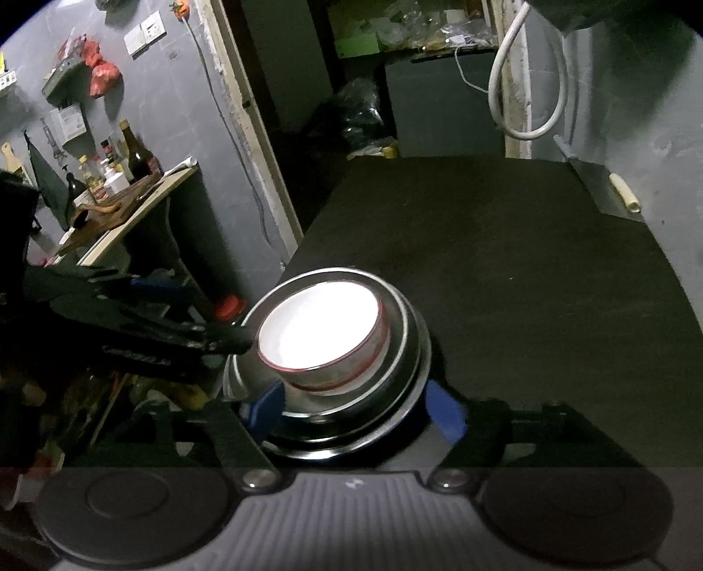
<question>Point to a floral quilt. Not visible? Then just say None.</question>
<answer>None</answer>
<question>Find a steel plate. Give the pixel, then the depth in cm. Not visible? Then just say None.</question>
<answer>[352, 444], 19.8 centimetres</answer>
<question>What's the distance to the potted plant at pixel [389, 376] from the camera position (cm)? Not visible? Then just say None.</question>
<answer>None</answer>
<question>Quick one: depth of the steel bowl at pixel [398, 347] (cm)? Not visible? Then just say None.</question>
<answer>21.2</answer>
